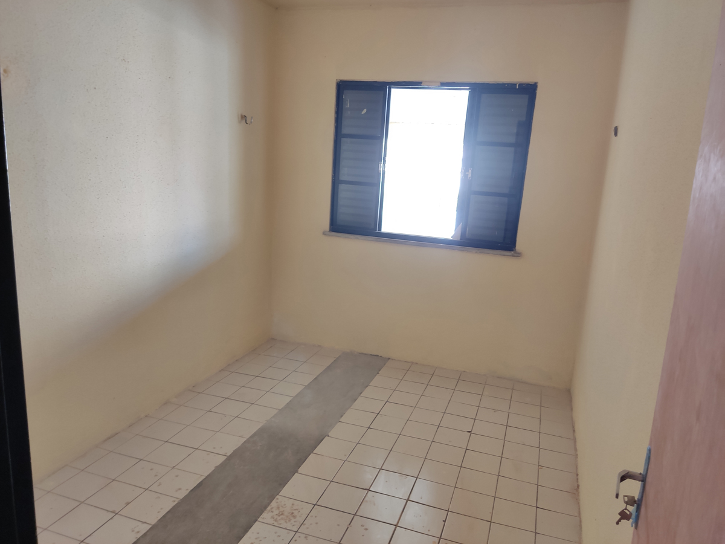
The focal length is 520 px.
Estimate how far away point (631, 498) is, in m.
1.012
